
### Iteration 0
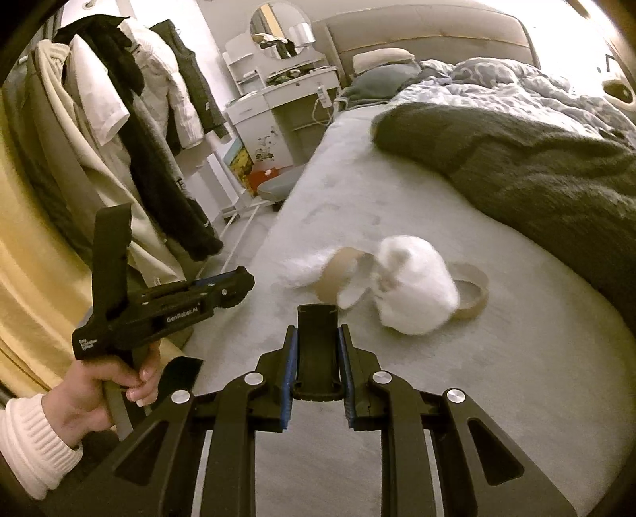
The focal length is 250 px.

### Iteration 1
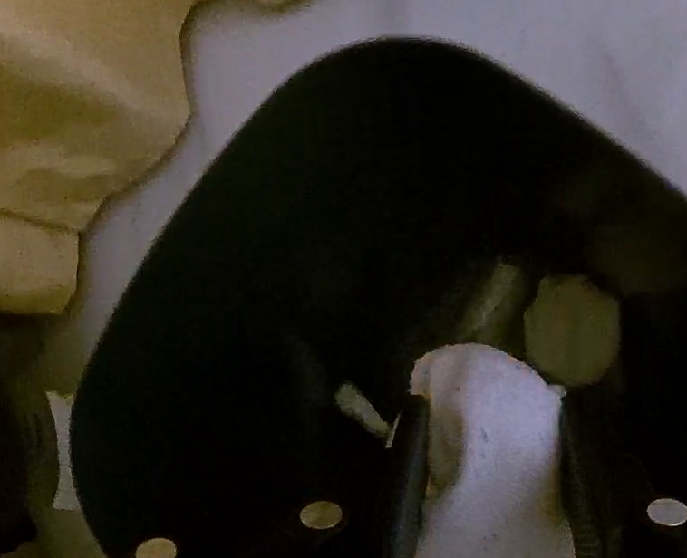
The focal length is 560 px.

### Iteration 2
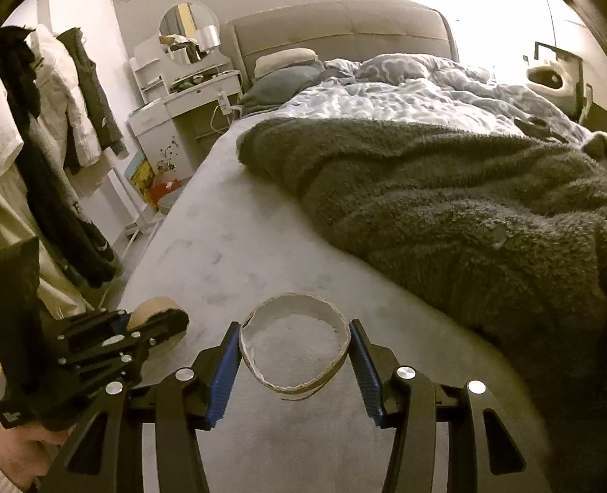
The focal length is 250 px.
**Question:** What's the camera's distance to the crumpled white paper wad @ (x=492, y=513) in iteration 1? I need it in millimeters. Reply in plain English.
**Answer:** Its depth is about 93 millimeters.

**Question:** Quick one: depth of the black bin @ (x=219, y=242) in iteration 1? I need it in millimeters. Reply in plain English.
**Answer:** It's about 197 millimeters away.

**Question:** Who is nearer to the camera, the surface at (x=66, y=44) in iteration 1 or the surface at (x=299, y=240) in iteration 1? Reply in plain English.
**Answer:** Pretty sure it's the surface at (x=299, y=240) in iteration 1.

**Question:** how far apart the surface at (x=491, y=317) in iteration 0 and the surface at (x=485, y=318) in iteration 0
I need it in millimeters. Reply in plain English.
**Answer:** Straight line: 5 millimeters.

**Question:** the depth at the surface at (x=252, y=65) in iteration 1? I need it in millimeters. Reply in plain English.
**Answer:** The camera is 518 millimeters from the surface at (x=252, y=65) in iteration 1.

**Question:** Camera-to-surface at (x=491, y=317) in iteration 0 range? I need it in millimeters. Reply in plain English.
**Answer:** The camera is 146 millimeters from the surface at (x=491, y=317) in iteration 0.

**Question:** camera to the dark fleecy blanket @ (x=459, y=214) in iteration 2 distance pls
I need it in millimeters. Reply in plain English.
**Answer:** I'd estimate 149 millimeters.

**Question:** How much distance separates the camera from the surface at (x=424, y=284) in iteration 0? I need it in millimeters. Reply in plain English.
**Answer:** Somewhere near 138 millimeters.

